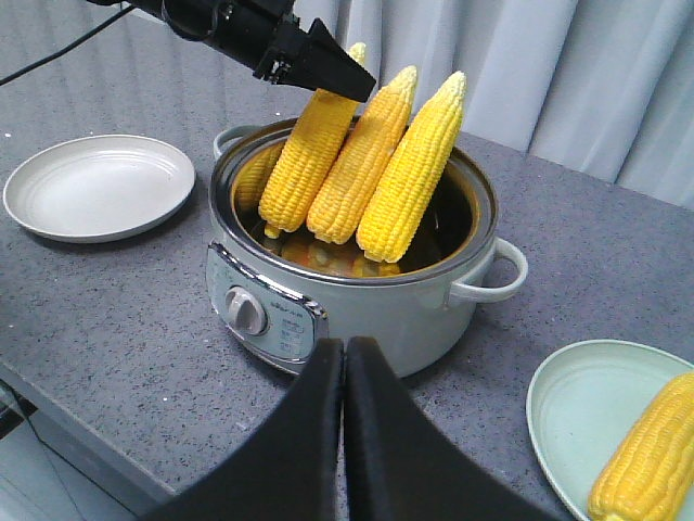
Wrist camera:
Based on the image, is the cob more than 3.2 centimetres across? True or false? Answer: True.
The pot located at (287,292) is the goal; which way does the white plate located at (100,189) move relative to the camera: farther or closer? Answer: Closer.
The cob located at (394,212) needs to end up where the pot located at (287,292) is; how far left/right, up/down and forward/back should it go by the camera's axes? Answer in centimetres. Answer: Left: 8.3 centimetres, down: 6.2 centimetres, back: 9.7 centimetres.
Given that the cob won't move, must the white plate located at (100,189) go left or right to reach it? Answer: Right.
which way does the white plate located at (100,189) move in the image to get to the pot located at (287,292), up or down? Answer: Down.
